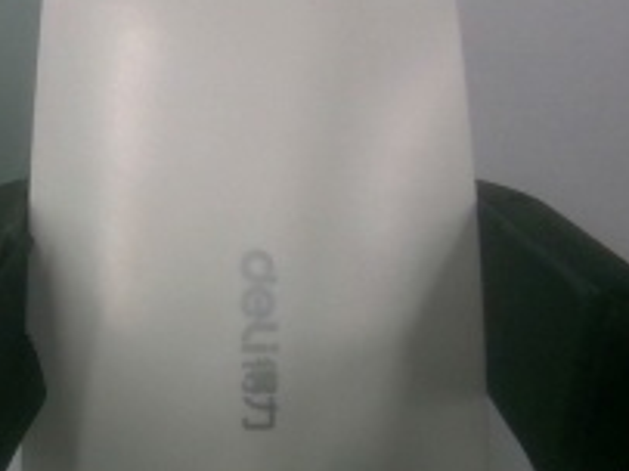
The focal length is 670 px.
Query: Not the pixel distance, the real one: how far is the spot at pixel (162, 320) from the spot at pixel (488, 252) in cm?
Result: Approximately 4.3 cm.
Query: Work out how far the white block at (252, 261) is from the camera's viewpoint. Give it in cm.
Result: Approximately 8.4 cm.
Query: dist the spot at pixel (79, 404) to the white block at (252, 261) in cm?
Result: Approximately 2.8 cm.
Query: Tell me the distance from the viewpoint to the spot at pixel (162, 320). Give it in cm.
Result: Approximately 8.2 cm.
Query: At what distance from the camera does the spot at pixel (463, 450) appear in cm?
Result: Approximately 9.0 cm.
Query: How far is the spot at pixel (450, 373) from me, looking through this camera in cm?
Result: Approximately 9.0 cm.
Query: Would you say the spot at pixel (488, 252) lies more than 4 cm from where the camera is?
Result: Yep.
